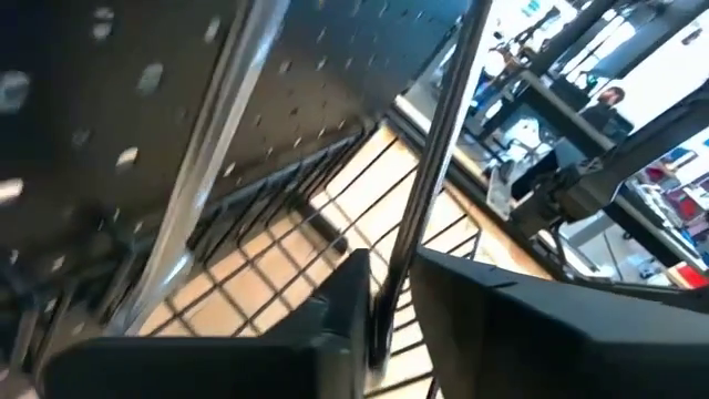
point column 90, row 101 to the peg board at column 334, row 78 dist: 0.109 metres
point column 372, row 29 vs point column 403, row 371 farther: Point column 403, row 371
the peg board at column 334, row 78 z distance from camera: 0.167 metres
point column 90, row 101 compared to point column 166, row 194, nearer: Point column 90, row 101
